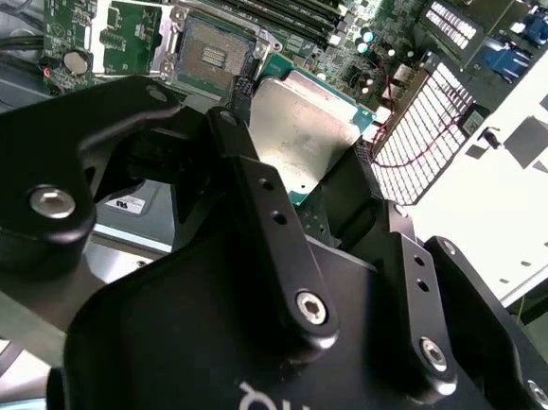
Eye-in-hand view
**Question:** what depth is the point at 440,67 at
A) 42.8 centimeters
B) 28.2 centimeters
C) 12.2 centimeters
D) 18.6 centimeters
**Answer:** B

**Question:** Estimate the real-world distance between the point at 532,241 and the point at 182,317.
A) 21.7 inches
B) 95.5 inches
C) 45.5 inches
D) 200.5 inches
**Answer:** A

